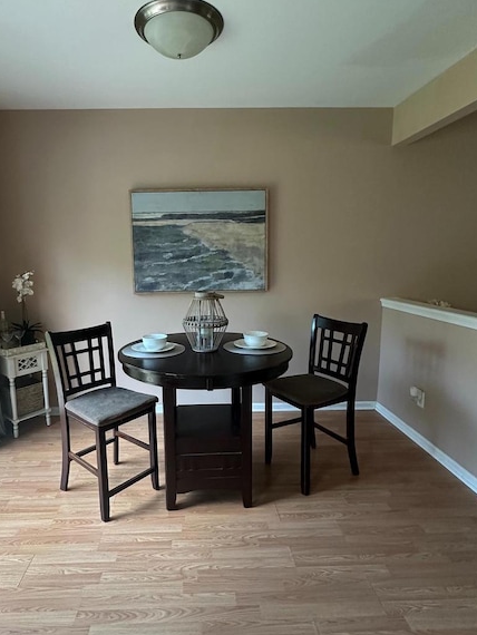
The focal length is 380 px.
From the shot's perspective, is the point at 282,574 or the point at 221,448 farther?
the point at 221,448

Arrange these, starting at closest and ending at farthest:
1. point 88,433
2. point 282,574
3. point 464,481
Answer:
point 282,574
point 464,481
point 88,433

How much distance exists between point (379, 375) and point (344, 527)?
1.72 metres

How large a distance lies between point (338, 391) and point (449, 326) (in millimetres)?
871

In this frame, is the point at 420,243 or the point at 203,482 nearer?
the point at 203,482

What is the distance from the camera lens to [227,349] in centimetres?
222

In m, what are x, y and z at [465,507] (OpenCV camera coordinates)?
(1.20, 1.03, 2.20)

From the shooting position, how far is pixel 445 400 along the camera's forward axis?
8.67ft

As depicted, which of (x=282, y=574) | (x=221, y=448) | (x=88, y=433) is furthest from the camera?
(x=88, y=433)

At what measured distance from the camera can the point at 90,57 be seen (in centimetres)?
212

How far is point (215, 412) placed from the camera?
92.1 inches

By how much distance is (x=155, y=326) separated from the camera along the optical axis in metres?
3.18

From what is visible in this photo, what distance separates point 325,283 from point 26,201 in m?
2.61

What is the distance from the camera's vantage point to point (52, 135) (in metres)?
2.88

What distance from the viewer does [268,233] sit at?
316cm

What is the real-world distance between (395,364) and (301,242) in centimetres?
126

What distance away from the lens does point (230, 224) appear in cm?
308

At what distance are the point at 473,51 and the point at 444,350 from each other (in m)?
1.79

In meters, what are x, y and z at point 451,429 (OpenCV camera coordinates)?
(1.34, 0.71, 2.58)

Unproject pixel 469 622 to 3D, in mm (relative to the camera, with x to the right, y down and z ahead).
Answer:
(844, 1132, 1521)

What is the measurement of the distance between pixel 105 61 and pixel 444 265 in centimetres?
302

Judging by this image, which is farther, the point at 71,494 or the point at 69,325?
the point at 69,325

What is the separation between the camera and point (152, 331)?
3.20 m
